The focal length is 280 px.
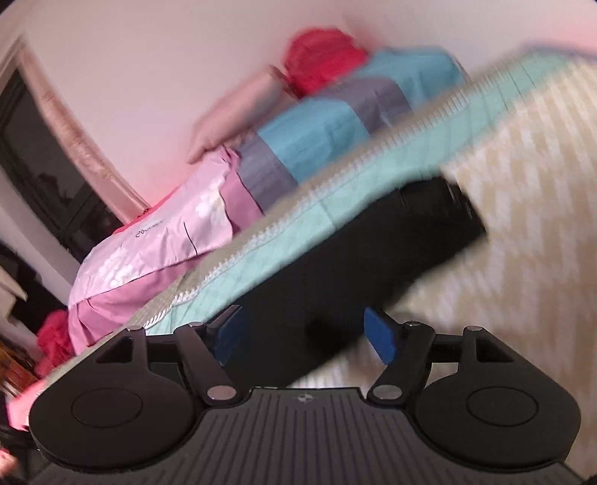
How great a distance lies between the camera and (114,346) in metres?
0.071

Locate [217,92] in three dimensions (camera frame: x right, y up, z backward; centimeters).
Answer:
(-38.9, 70.7, -117.3)

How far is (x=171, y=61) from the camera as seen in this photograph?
105.1cm

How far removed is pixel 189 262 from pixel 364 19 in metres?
1.215

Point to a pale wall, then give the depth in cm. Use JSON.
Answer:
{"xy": [166, 65], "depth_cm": 105.7}

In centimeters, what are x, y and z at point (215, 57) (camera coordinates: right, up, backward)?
(-39.0, 86.2, -108.0)

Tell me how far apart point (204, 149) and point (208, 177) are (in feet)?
0.609

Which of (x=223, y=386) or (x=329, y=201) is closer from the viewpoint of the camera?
(x=223, y=386)

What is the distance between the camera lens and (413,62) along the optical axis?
0.742 m

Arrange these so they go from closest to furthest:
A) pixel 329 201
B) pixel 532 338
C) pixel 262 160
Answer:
pixel 532 338 < pixel 329 201 < pixel 262 160

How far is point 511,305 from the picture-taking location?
0.404ft

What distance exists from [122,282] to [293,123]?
2.611 feet

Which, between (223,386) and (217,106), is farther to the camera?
(217,106)

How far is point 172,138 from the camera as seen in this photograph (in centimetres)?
125.7

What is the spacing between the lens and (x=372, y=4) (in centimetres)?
80.6

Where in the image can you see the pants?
(373, 261)

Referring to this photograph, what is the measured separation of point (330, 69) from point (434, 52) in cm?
48.0

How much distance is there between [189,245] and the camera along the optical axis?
0.823 meters

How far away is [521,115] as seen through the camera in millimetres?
202
